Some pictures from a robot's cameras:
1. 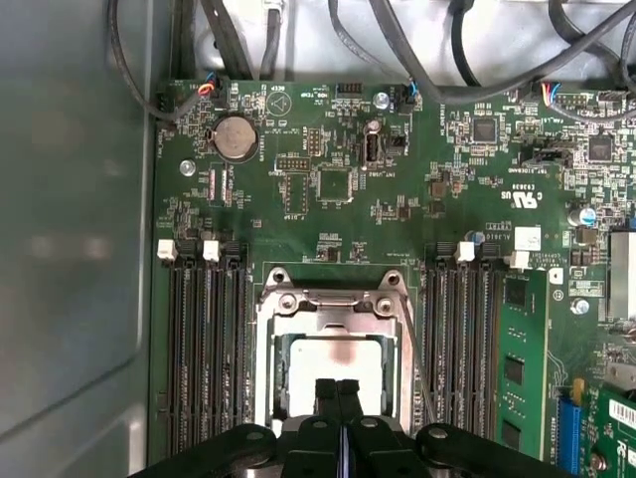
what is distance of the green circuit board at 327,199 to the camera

Somewhere near 19 cm.

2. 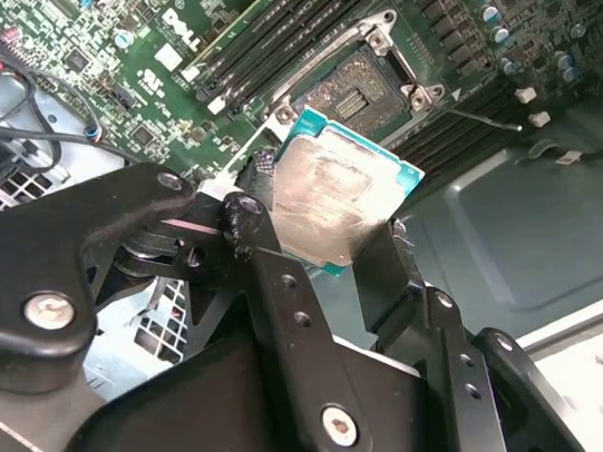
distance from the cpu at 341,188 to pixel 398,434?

Approximately 8 cm.

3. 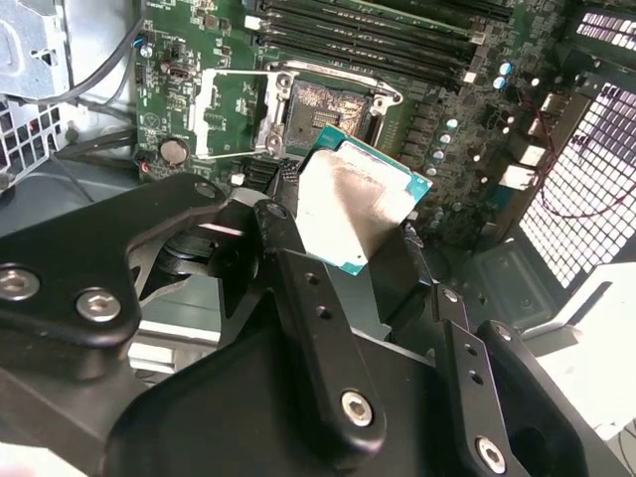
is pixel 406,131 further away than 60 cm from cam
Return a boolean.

false

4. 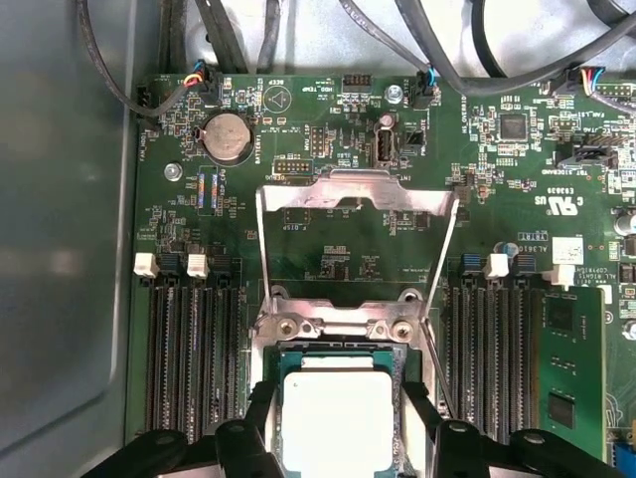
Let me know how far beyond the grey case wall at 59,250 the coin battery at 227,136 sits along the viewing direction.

The coin battery at 227,136 sits 4 cm further back.

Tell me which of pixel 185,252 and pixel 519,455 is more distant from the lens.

Pixel 185,252 is further away.

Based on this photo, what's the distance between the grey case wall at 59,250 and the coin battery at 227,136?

Approximately 8 cm.

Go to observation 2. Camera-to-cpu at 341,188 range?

Somewhere near 14 cm.

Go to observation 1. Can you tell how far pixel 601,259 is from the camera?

About 19 cm.

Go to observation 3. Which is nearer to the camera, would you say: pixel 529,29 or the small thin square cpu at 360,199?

The closer one is the small thin square cpu at 360,199.

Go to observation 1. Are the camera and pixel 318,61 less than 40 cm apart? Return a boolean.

true

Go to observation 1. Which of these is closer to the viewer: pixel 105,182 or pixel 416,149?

Pixel 105,182, by the look of it.

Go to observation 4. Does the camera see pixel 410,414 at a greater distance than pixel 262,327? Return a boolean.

false

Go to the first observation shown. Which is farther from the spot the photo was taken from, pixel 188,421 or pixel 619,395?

Pixel 188,421 sits farther back.

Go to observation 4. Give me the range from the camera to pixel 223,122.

Depth: 16 cm.

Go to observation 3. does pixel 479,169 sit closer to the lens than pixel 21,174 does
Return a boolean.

false

